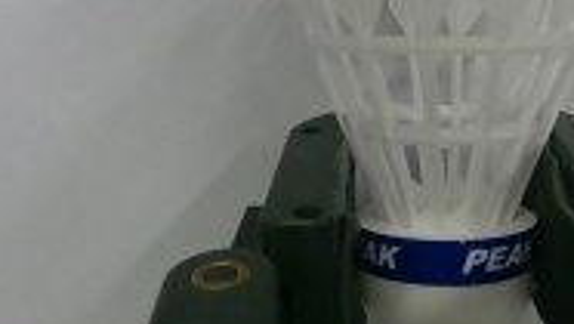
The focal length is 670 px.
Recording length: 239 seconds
Q1. Guess how far the shuttlecock near (x=449, y=118) is from the lens.
A1. 0.071 m

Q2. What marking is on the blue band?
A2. The blue band has bold white capital letters that appear to spell PEAK, partly cut off.

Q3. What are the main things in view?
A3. A shuttlecock and dark gripper fingers

Q4. Is the distance from the camera to pixel (x=393, y=158) smaller than the distance from the camera to pixel (x=140, y=100)? Answer yes or no.
A4. yes

Q5. Of the two, pixel (x=402, y=23) and pixel (x=10, y=94), which is closest to the camera?
A5. pixel (x=402, y=23)

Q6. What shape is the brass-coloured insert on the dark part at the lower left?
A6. A round ring

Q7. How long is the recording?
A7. The recording is 239 seconds long.

